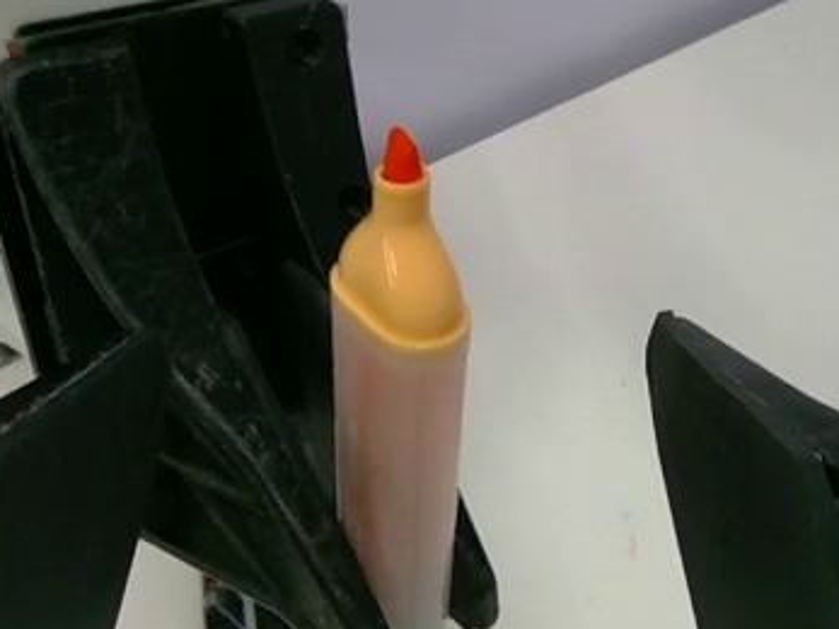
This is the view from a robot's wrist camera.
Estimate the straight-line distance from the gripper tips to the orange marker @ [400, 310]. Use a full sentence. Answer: The orange marker lies roughly 0.023 meters from the fingertips.
